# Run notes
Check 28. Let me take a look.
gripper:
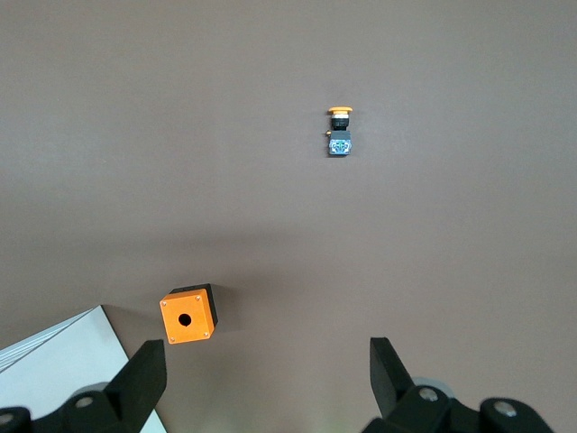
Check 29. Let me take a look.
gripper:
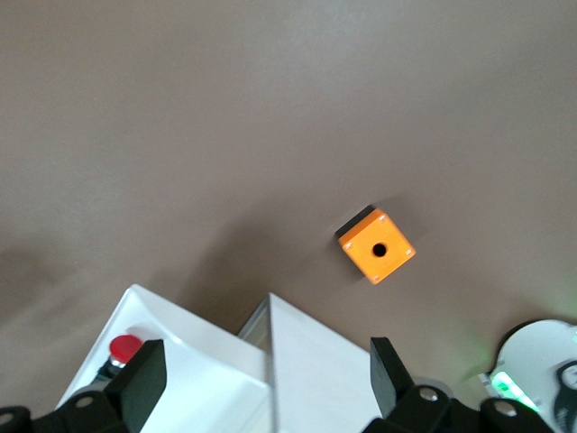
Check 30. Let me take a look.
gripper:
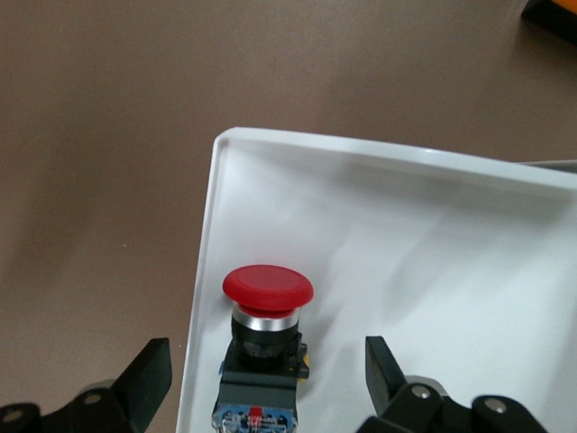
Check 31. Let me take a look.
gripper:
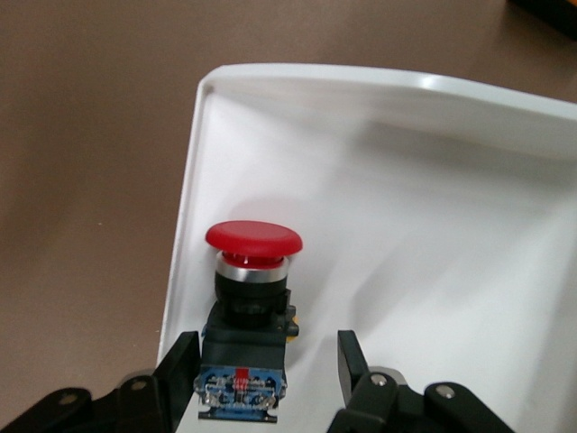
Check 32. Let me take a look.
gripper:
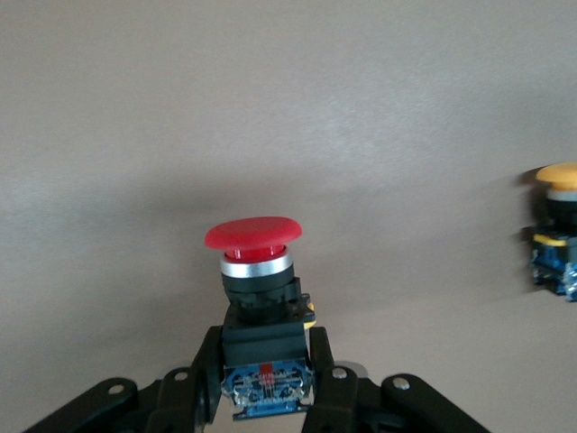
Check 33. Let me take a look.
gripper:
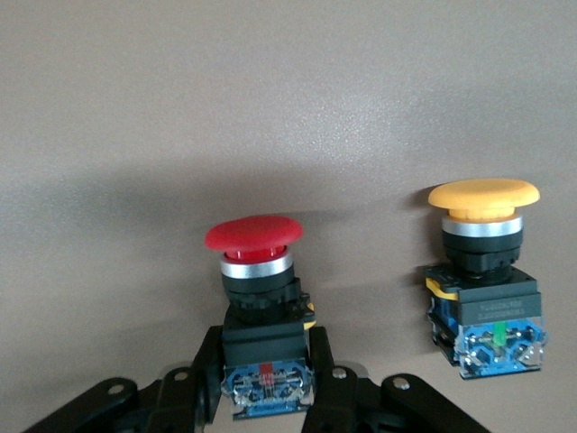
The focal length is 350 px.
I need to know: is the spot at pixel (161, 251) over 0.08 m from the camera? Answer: yes
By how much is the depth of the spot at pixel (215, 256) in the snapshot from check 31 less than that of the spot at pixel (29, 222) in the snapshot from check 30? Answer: 0.159 m
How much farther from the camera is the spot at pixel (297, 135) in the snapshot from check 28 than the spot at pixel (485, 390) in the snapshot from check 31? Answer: 0.427 m
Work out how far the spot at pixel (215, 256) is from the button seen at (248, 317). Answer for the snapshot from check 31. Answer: 0.037 m
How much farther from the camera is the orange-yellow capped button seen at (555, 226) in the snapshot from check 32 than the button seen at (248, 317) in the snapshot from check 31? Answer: 0.076 m
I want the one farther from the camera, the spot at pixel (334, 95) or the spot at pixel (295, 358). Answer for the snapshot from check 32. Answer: the spot at pixel (334, 95)
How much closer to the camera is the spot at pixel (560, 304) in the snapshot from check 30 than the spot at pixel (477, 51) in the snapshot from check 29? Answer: 0.311 m
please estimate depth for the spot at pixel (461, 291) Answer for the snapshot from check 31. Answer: 0.163 m
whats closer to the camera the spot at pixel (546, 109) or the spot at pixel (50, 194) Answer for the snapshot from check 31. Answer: the spot at pixel (546, 109)
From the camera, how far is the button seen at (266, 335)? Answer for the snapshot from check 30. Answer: 0.142 m
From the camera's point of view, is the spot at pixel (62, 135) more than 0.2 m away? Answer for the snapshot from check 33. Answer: no
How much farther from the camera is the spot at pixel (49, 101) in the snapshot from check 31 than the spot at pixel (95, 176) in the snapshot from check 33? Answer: 0.133 m
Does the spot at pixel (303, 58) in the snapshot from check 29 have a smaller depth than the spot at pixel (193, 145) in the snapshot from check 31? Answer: no
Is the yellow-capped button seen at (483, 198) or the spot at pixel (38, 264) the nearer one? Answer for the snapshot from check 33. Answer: the yellow-capped button seen at (483, 198)
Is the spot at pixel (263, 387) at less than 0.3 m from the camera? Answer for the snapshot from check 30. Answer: yes
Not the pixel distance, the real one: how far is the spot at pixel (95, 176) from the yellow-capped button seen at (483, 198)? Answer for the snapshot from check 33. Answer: 0.160 m
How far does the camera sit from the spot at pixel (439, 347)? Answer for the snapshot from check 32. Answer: 0.232 m
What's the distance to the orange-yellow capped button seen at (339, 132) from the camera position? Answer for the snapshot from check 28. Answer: 0.570 m
